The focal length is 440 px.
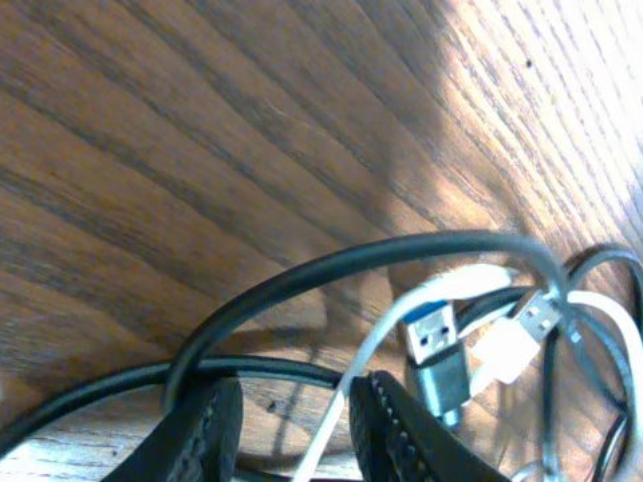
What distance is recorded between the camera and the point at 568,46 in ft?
0.417

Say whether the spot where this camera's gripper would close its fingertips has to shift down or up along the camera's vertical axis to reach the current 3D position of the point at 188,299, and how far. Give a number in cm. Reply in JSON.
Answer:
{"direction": "up", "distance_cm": 2.2}

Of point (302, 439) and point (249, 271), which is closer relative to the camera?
point (249, 271)

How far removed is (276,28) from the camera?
7.9 cm

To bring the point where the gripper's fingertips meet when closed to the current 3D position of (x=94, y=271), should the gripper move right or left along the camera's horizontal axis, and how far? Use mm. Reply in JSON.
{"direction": "left", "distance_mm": 31}

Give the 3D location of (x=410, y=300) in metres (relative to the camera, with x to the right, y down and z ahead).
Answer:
(0.024, 0.016, 0.120)

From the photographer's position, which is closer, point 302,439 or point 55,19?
point 55,19

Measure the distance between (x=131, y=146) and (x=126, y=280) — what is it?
0.024m

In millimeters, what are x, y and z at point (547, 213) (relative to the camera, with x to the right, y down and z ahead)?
(73, -9, 148)

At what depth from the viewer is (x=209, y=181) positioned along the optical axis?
0.080 metres

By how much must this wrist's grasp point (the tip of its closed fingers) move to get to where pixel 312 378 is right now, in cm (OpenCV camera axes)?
(0.6, 0.0, 1.3)

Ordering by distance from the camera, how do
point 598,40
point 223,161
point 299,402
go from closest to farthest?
1. point 223,161
2. point 299,402
3. point 598,40

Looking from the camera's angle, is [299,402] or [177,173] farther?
[299,402]

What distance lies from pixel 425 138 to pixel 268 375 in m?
0.068

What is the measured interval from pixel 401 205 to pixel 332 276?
25mm

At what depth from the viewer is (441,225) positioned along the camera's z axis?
120mm

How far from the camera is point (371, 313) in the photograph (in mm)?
116

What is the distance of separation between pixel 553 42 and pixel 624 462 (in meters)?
0.271

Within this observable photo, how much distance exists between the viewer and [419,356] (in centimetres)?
12.5

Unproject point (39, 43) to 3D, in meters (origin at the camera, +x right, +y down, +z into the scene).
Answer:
(-0.041, -0.029, 0.059)

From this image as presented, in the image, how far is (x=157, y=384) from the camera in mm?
86

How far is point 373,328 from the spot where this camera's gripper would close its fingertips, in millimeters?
34

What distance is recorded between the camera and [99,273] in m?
0.074

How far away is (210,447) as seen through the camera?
0.268 feet

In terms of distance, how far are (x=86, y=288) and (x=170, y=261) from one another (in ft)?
0.050

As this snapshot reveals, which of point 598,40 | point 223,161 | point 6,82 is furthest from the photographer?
point 598,40

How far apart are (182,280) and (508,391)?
14.2 centimetres
